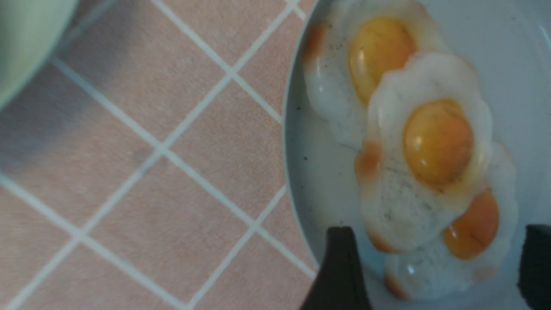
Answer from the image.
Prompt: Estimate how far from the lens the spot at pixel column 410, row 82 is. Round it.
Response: 0.16 m.

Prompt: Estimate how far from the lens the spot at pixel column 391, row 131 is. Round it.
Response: 0.16 m.

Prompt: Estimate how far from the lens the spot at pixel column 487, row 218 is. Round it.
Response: 0.19 m.

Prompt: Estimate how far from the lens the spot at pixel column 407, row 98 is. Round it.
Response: 0.16 m.

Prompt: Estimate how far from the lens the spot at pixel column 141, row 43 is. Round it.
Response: 0.14 m.

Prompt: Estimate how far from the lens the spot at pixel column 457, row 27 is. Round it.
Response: 0.19 m.

